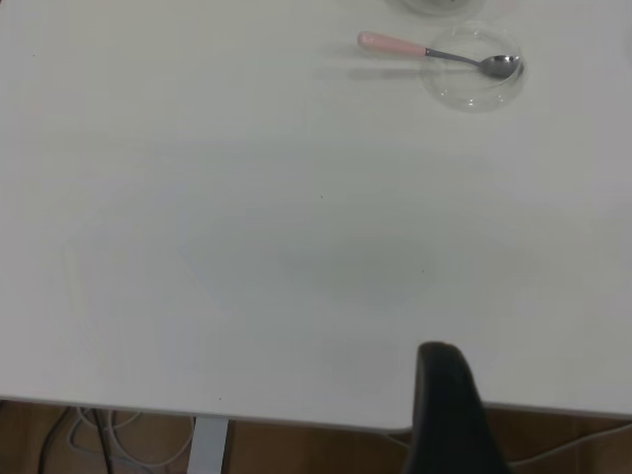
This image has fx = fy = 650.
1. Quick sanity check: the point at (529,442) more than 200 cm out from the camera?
No
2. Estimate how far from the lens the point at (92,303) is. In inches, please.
18.8 in
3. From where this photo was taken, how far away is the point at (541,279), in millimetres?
480 mm
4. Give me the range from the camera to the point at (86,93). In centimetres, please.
56.4 cm
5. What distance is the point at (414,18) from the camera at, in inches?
23.5 in
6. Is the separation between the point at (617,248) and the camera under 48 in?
Yes
